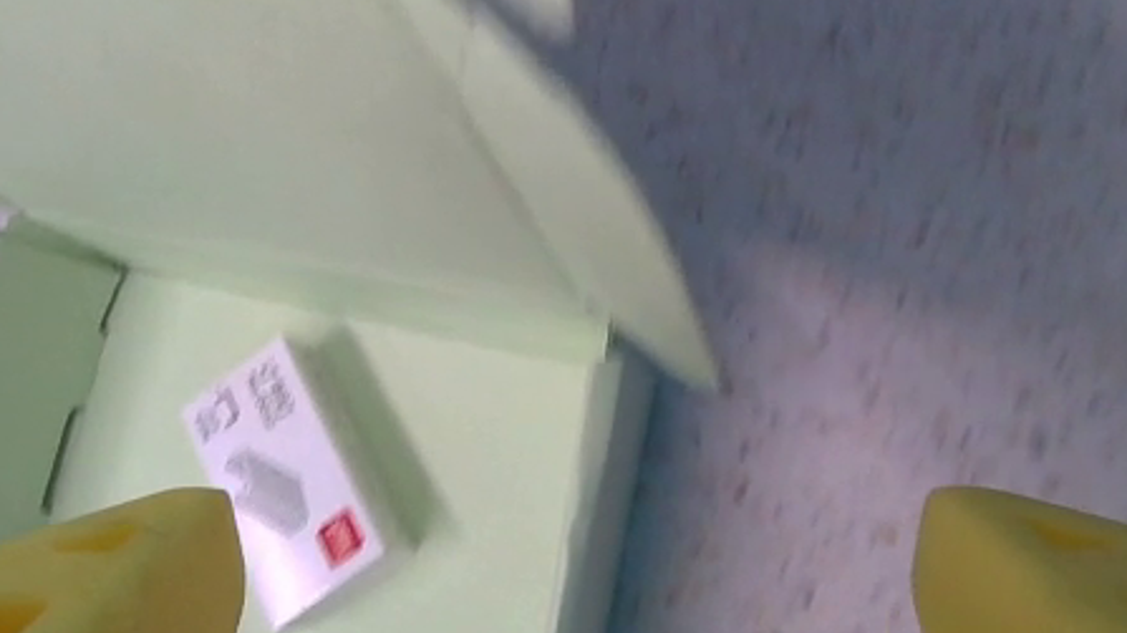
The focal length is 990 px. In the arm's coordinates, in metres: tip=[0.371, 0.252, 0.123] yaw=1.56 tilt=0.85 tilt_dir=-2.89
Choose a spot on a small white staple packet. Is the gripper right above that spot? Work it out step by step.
Small white staple packet: pixel (318, 533)
Where the gripper would land: (738, 536)
Gap right in the picture ≈ -0.084 m
Gap up in the picture ≈ 0.001 m
Picture right, in the arm's axes = (cos(yaw), sin(yaw)) = (cos(1.56), sin(1.56)) = (0.011, 1.000)
Picture up, in the arm's axes = (-sin(yaw), cos(yaw)) = (-1.000, 0.011)
Move = gap right × picture right + gap up × picture up = -0.084 × (0.011, 1.000) + 0.001 × (-1.000, 0.011) = (-0.002, -0.084) m
Target = tip + move = (0.371, 0.252) + (-0.002, -0.084) = (0.369, 0.168) m
Length of the move = √((-0.002)² + (-0.084)²) = 0.084 m
Lined up (within 0.02 m)? 0.084 ≥ 0.02, so no
